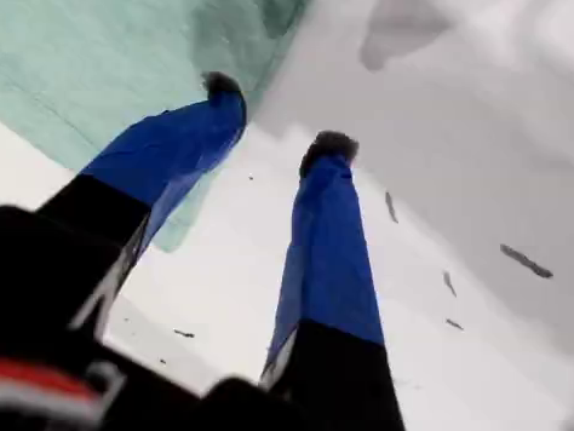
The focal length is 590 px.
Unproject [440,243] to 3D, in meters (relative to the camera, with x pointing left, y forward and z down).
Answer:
(-0.052, 0.202, 0.010)

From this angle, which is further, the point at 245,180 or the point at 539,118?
the point at 245,180

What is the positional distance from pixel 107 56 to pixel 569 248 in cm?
17.3

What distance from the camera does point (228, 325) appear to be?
288mm

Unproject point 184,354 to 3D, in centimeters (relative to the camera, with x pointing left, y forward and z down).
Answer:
(5.5, 32.5, 7.5)

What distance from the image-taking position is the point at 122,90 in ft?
0.75

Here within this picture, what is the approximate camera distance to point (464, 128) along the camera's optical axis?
17.4cm

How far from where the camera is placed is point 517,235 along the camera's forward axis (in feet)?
0.61

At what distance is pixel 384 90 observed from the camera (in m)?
0.18

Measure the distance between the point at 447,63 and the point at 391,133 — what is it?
0.03 meters

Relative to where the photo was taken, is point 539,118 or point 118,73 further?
point 118,73

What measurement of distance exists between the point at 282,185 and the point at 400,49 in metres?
0.07

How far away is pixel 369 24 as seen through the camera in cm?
16.9

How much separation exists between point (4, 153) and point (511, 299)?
0.24m

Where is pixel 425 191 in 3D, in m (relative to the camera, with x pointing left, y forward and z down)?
(-0.045, 0.193, -0.008)

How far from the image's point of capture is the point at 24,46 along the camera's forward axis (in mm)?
242

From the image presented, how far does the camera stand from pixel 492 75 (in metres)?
0.16

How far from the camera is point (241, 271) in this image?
0.26m

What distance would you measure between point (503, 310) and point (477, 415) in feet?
0.20

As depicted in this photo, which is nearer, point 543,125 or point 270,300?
point 543,125

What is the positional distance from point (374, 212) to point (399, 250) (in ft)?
0.06
